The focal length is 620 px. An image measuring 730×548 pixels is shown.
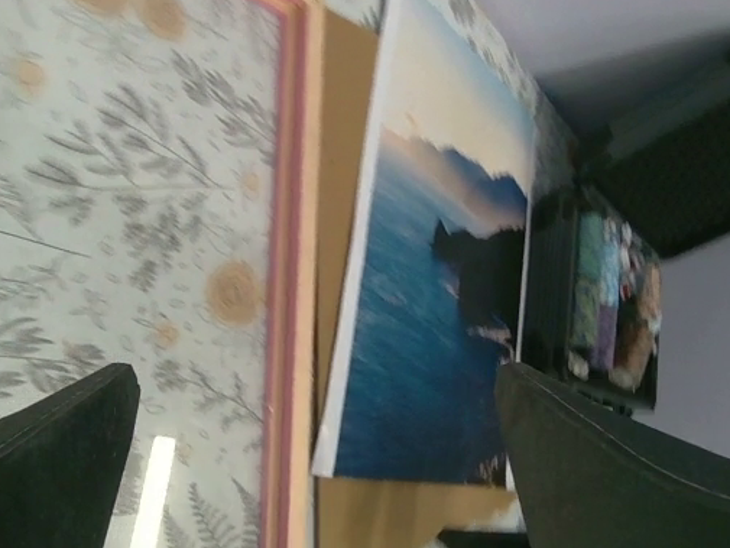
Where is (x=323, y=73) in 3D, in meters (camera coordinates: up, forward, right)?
(0.138, 0.431, -0.029)

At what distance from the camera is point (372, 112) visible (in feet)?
1.551

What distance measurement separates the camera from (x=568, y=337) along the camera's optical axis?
2.100 feet

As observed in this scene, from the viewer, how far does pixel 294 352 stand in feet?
1.300

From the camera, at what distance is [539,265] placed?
67.1 centimetres

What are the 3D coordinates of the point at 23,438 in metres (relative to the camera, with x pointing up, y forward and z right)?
(-0.025, 0.090, -0.052)

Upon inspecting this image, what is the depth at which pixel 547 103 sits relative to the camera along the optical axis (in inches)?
29.31

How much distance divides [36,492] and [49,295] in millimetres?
212

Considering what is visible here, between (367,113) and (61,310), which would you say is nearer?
(61,310)

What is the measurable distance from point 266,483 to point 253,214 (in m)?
0.167

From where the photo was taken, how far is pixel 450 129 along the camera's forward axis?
1.849 ft

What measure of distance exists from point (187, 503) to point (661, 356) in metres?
0.832

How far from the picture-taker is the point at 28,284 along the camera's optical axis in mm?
272

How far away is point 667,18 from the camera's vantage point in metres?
0.610

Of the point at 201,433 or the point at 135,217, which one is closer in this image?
the point at 135,217

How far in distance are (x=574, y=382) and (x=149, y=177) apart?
19.15 inches

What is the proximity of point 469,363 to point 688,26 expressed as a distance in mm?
387

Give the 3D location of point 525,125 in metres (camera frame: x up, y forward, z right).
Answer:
(0.162, 0.694, 0.174)

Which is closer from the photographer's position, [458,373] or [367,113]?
[367,113]

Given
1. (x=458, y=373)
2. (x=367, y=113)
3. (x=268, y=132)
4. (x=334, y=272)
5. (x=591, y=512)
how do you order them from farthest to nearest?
(x=458, y=373), (x=367, y=113), (x=334, y=272), (x=268, y=132), (x=591, y=512)

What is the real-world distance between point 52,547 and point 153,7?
30.7 cm

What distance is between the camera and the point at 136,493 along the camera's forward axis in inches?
12.19

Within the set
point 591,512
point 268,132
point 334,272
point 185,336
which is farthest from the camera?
point 334,272
